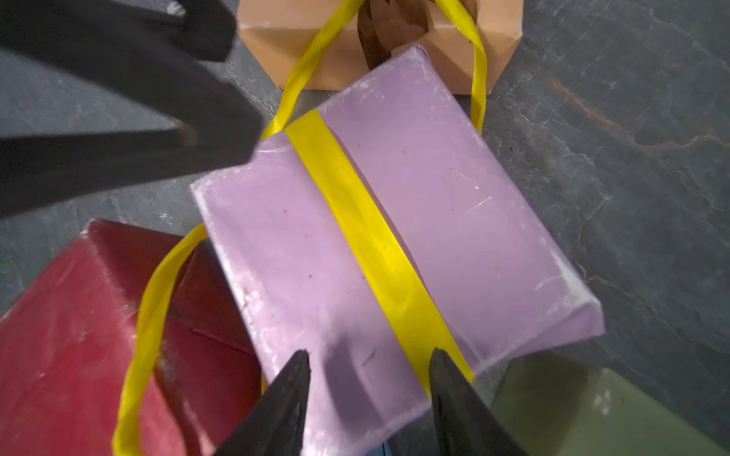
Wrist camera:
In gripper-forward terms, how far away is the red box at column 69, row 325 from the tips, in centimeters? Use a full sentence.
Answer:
Moving straight along its axis, the tool tip reaches the level of the red box at column 69, row 325 after 2.9 centimeters.
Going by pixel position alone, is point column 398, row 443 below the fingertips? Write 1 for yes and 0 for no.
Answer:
1.
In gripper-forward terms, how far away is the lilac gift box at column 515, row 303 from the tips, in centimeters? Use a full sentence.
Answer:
Moving straight along its axis, the tool tip reaches the level of the lilac gift box at column 515, row 303 after 1.2 centimeters.
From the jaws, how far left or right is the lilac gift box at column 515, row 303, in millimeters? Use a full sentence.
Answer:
The lateral offset of the lilac gift box at column 515, row 303 from the gripper fingertips is 56 millimeters to the right.
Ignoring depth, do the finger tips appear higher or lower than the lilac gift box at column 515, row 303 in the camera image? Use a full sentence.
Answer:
The finger tips are lower in the camera image.
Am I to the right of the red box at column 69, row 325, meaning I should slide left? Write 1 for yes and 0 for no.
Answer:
1
